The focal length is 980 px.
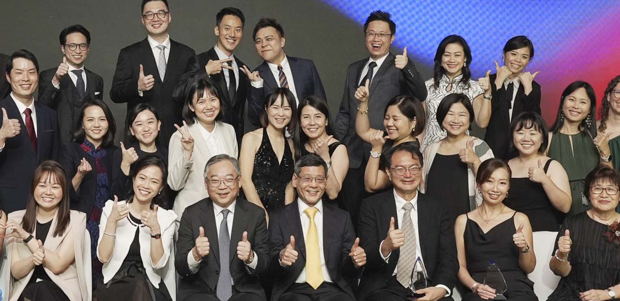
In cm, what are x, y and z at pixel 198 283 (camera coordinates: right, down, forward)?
(-52, 61, 447)

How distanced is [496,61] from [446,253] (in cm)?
258

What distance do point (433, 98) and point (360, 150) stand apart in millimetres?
533

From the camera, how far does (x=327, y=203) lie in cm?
475

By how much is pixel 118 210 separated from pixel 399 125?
151 centimetres

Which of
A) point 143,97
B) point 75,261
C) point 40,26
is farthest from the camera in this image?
point 40,26

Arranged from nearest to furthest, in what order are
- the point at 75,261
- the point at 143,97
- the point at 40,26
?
1. the point at 75,261
2. the point at 143,97
3. the point at 40,26

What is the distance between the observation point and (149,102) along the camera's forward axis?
218 inches

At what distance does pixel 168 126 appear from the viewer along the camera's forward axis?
552 cm

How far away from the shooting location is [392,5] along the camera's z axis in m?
6.86

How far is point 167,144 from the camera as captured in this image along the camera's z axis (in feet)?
18.1

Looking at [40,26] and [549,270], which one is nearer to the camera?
[549,270]

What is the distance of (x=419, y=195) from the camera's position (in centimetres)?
471

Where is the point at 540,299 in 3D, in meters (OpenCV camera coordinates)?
(1.09, 0.71, 4.77)

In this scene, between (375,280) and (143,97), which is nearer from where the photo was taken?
(375,280)

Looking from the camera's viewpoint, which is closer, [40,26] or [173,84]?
[173,84]

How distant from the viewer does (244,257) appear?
433 cm

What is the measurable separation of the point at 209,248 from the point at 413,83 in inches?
69.3

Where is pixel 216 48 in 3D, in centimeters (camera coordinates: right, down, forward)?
(-54, -58, 556)

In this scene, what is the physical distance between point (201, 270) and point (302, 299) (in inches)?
19.3

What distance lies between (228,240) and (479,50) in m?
3.08

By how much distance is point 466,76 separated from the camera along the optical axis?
5676mm

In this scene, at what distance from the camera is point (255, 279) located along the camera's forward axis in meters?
4.48
